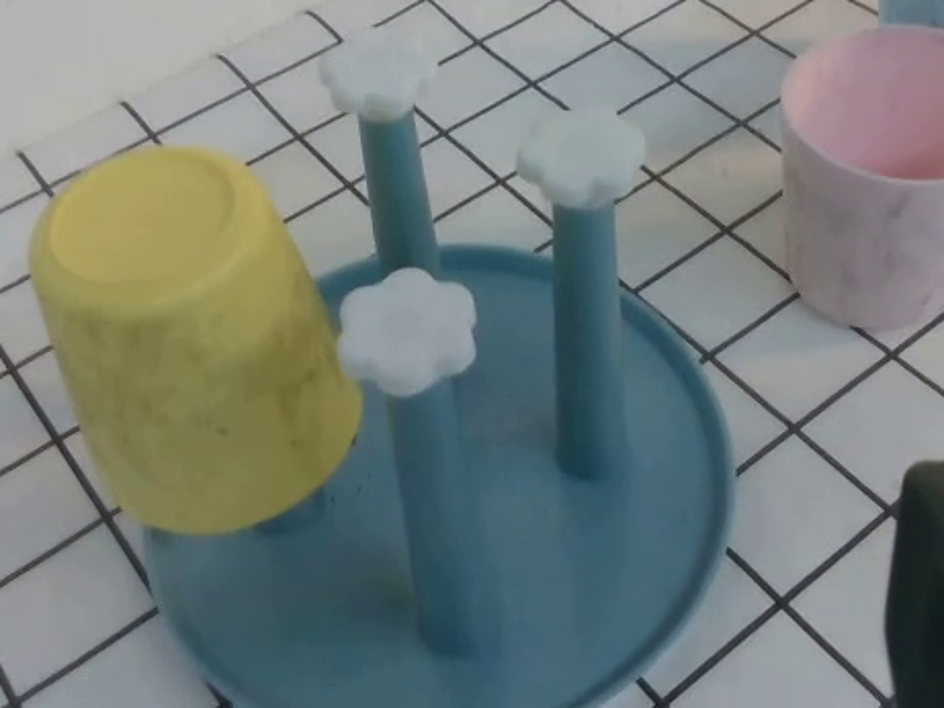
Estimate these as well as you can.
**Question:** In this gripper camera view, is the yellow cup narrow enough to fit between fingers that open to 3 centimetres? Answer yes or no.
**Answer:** no

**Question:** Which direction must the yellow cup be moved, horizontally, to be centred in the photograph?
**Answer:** right

